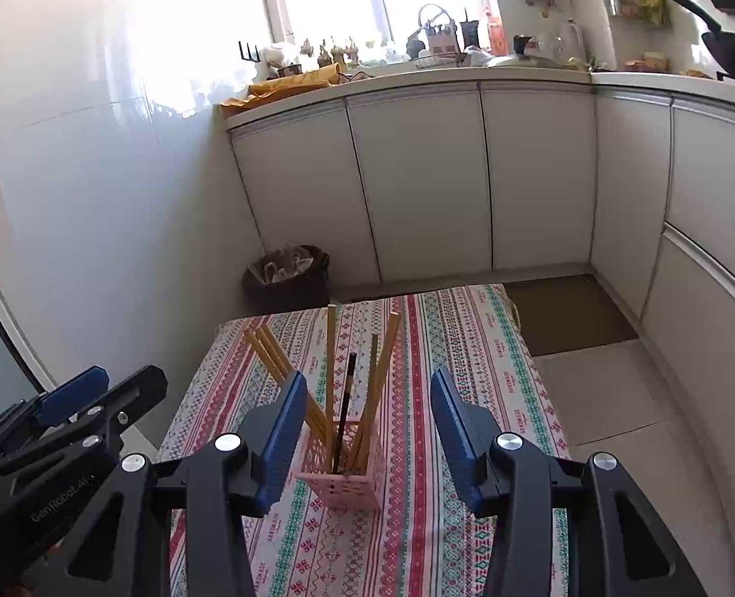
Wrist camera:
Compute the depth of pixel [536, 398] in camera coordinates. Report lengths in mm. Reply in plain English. It's roughly 413 millimetres from the lens.
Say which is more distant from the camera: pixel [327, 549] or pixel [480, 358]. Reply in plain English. Looks like pixel [480, 358].
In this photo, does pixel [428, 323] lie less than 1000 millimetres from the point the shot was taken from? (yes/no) Yes
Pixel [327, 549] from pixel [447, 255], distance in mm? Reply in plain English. It's about 985 millimetres.
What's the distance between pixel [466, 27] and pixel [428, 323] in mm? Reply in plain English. Just about 1374 millimetres.
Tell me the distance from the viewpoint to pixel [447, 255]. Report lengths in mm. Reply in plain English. It's roughly 1119 millimetres from the lens.
